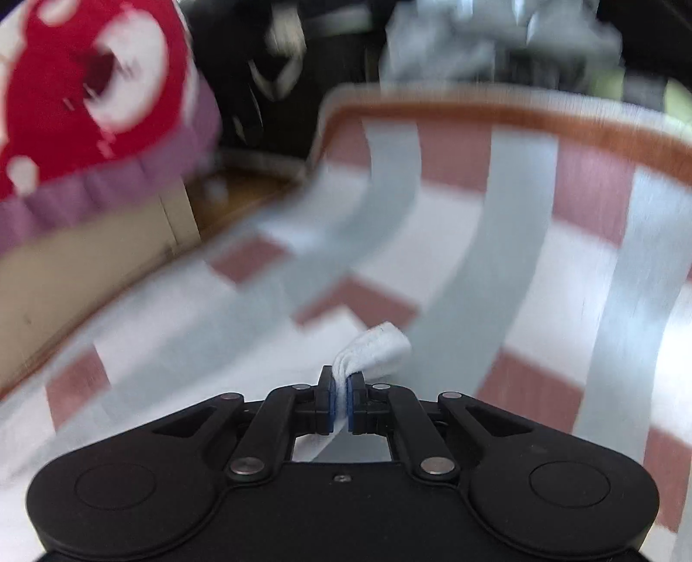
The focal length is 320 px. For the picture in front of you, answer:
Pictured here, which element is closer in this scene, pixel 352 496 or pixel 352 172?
pixel 352 496

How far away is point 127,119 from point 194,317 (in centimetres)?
20.3

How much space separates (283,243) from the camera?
1.087 feet

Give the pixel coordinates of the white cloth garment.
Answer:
(374, 350)

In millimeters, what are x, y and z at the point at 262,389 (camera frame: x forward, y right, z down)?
(201, -53, 59)

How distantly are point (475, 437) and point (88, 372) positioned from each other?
300mm

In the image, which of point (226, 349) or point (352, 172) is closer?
point (226, 349)

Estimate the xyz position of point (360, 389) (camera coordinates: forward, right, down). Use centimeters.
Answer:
(10.5, 0.6, 3.0)

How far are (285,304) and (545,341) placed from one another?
205 mm

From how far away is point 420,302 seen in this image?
0.247m

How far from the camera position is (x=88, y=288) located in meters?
0.252

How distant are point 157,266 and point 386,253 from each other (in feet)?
0.819

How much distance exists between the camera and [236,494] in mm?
48

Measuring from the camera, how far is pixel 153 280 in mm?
307

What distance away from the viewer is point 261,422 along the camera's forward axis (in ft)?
0.245

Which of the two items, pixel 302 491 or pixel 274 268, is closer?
pixel 302 491

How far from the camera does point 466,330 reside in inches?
8.64

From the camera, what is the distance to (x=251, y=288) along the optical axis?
0.280 m
